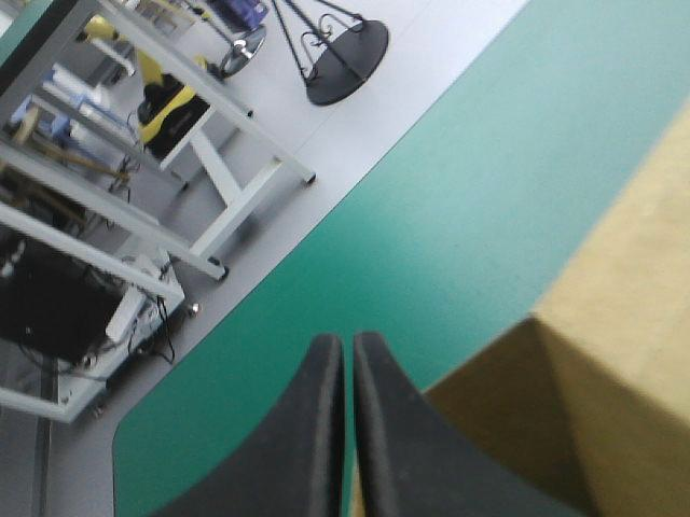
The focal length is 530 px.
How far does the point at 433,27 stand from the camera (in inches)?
78.60

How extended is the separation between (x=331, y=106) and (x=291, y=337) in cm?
176.3

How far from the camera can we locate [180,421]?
603 mm

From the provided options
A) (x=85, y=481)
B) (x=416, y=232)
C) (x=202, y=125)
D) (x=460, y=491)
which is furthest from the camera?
(x=202, y=125)

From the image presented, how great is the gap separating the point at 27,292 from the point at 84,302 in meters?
0.188

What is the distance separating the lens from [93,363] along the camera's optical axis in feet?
6.791

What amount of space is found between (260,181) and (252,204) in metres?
0.093

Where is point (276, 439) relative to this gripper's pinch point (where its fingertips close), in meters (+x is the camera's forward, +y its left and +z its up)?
(-0.044, 0.011, 0.002)

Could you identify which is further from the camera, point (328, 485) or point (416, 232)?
point (416, 232)

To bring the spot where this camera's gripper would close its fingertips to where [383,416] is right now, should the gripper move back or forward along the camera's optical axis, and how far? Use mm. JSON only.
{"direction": "back", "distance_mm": 38}

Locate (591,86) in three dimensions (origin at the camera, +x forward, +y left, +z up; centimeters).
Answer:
(47.2, -22.0, 12.8)

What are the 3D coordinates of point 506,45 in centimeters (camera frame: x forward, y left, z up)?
(56.9, -17.5, 19.8)

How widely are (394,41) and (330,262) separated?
175.4cm

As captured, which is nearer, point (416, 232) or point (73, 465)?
point (416, 232)

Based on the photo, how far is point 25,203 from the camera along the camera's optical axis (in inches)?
131.43

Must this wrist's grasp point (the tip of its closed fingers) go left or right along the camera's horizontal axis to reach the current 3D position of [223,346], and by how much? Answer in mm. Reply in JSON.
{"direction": "left", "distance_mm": 138}

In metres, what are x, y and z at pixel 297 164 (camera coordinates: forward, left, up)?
(1.964, 0.161, 0.251)

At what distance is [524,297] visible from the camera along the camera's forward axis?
1.355 ft

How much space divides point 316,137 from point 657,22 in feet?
5.751

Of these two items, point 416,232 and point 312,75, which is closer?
point 416,232

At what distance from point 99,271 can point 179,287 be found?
307 millimetres

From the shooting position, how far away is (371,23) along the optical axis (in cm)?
224.9

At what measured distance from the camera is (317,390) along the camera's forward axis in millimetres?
90

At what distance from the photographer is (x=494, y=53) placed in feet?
1.889

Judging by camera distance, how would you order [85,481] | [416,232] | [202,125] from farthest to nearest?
[202,125] → [85,481] → [416,232]

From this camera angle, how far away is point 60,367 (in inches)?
83.17

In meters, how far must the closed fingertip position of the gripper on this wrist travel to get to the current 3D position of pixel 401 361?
0.351
